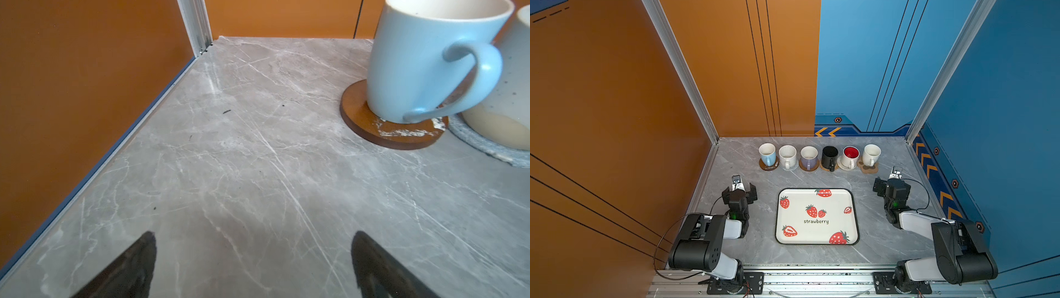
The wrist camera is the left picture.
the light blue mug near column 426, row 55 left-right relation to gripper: right
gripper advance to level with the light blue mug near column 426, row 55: 102 mm
